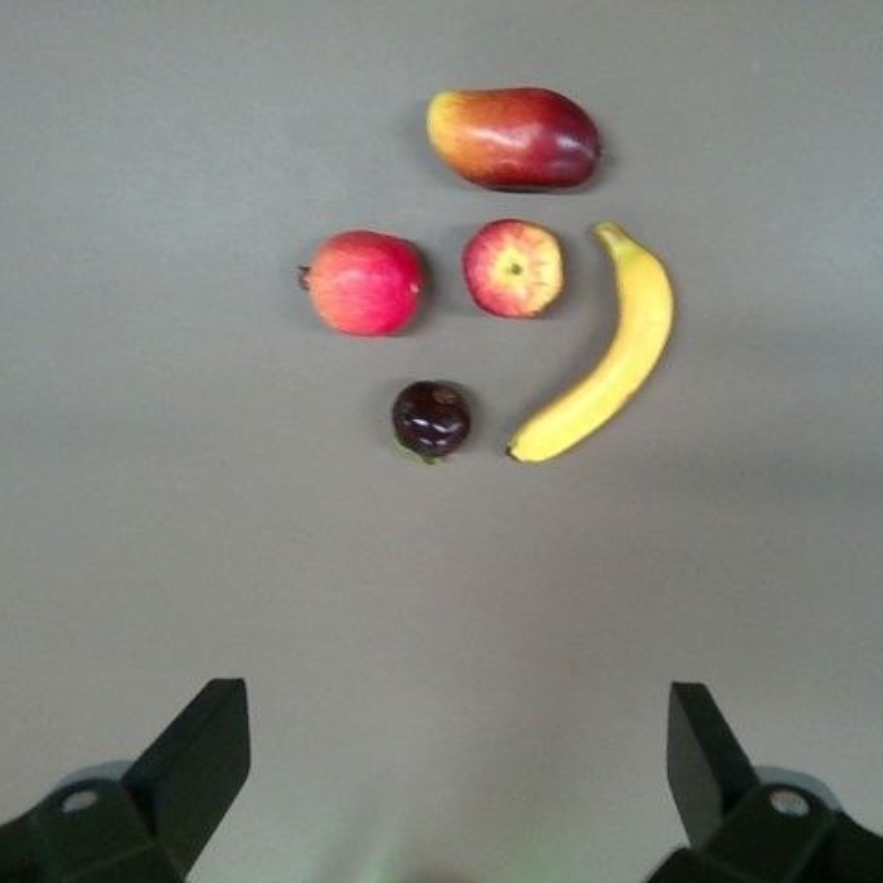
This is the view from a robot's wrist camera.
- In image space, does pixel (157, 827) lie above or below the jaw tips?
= Below.
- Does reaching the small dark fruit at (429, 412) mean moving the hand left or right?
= left
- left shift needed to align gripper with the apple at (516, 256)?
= No.
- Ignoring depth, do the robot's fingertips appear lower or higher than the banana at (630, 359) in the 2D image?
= Lower.
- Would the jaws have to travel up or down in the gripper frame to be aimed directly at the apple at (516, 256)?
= up
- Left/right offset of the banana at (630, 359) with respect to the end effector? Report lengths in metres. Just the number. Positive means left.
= -0.103
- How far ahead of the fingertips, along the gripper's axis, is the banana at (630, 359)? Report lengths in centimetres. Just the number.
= 36.9
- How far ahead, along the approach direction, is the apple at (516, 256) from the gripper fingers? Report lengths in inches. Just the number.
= 13.2
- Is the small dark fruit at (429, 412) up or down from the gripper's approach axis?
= up
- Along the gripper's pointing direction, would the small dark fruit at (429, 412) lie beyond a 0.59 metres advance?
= No.
